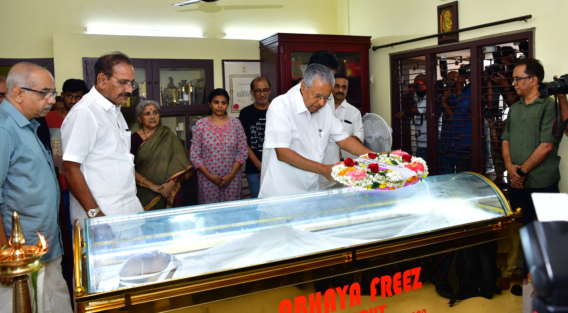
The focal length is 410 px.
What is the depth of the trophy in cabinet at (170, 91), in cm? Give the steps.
Endpoints: (171, 77), (168, 105)
Physical size ~ 31.6 cm
Size in pixels = sqrt((171 - 168)**2 + (105 - 77)**2) = 28 px
Distance from the camera = focal length * physical size / size in pixels = 410 * 31.6 / 28 = 462.7 cm
